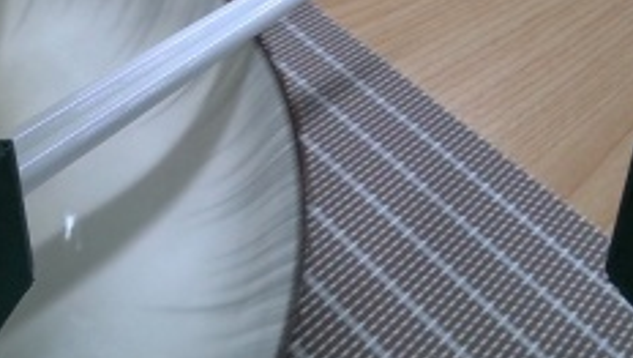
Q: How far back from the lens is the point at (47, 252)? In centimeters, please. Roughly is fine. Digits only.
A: 12
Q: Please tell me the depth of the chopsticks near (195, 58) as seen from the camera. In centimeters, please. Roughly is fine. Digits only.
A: 12
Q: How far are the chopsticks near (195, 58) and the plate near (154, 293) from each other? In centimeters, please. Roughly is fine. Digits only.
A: 5
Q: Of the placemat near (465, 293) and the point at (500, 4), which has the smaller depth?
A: placemat near (465, 293)
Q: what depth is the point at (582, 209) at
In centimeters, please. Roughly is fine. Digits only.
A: 15
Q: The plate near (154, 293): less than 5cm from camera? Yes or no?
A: no
